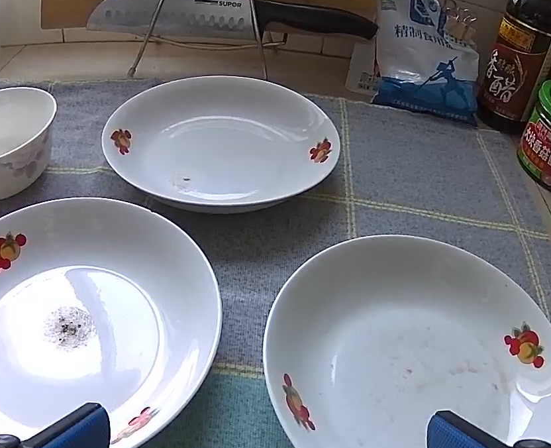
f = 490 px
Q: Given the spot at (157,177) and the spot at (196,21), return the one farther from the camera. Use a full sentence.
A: Between the spot at (196,21) and the spot at (157,177), the one that lies farther from the camera is the spot at (196,21).
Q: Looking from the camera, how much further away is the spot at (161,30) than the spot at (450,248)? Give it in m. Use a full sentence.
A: Depth-wise, the spot at (161,30) exceeds the spot at (450,248) by 0.180 m.
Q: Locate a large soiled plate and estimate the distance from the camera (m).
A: (62,327), 0.261 m
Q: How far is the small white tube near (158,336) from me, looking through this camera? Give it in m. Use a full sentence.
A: I can't see the small white tube here.
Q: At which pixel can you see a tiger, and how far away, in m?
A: I can't see the tiger here.
